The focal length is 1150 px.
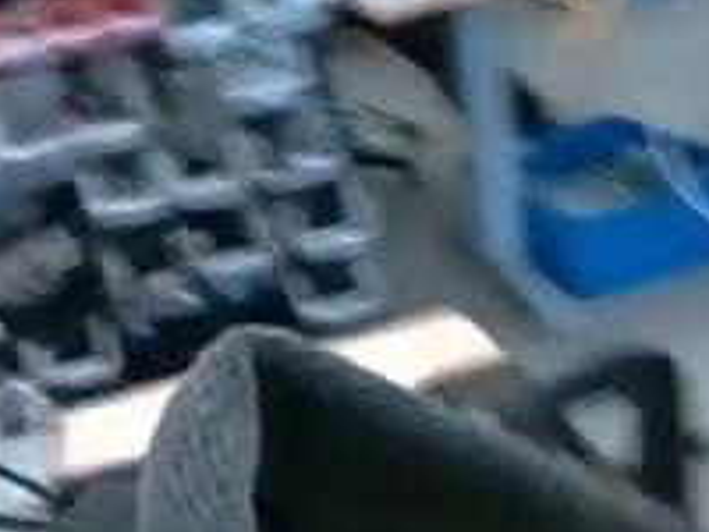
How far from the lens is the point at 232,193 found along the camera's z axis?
2.330 m

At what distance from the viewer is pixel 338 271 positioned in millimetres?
2459

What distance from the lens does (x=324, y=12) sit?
2315 mm

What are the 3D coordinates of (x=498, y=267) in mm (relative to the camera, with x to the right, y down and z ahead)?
(304, 8, 2802)

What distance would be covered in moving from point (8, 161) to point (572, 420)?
1.789 meters

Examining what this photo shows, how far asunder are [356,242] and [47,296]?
2.116 m

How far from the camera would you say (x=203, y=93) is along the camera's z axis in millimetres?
2336

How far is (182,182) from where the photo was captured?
2326 millimetres

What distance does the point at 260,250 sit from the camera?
7.867 ft

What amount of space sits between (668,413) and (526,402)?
7.4 cm

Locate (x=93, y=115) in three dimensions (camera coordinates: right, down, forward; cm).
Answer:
(-53.0, -30.8, 229.6)

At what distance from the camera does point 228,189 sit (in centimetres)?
232.8

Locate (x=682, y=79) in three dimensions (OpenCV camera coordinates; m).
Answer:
(0.855, -0.505, 3.501)

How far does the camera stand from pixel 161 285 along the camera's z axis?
7.691ft

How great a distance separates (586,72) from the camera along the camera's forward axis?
12.096 ft

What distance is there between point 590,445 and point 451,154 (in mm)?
2669
